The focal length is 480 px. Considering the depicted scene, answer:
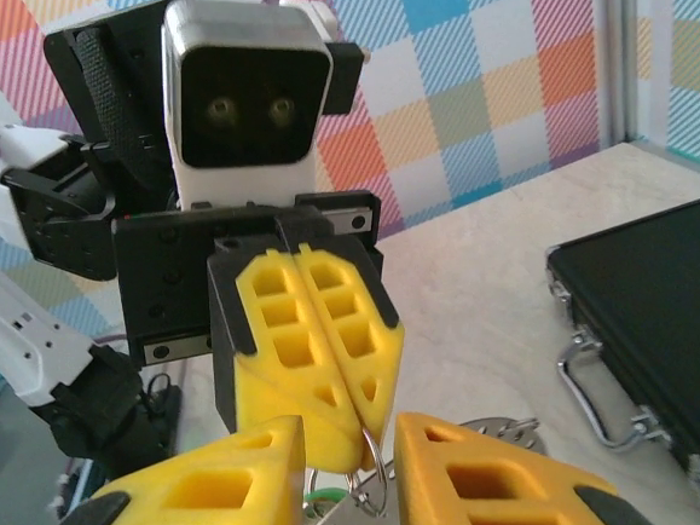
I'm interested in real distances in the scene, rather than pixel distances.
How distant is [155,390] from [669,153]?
2.541ft

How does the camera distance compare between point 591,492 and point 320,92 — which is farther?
point 320,92

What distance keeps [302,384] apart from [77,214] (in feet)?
0.62

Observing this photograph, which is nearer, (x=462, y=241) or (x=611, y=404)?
(x=611, y=404)

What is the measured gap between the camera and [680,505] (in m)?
0.33

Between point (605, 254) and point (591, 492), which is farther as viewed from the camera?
point (605, 254)

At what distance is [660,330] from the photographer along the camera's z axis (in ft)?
1.20

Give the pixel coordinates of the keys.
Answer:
(341,524)

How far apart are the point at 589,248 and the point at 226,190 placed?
0.41 metres

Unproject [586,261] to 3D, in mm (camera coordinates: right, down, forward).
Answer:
(224, -1, 452)

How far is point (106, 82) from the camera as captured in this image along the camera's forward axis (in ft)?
0.61

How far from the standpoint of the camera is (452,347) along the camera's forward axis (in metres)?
0.51

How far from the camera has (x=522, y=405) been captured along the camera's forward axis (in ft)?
1.40

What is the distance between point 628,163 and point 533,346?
369mm

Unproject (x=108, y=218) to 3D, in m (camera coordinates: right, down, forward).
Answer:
(-0.124, -0.023, 0.239)

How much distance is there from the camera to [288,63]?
0.407 ft

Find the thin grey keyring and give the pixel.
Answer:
(376, 454)

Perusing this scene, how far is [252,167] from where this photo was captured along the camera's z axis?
152 mm

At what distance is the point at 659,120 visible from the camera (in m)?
0.70
